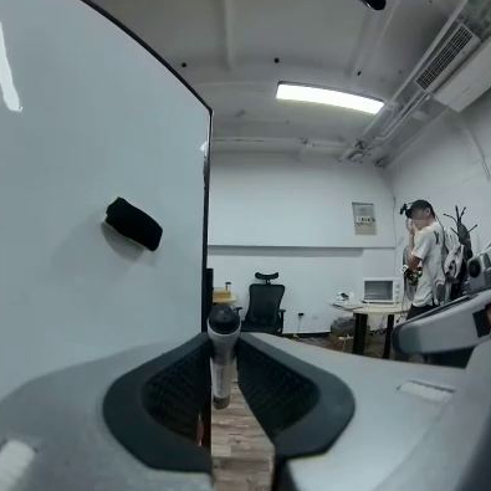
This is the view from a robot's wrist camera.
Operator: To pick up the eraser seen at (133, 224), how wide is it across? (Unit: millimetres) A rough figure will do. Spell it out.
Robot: Fifty-six millimetres
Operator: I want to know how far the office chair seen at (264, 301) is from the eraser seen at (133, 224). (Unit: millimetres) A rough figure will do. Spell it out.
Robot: Two thousand five hundred thirty-eight millimetres
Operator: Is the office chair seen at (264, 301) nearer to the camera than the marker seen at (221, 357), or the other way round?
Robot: The marker
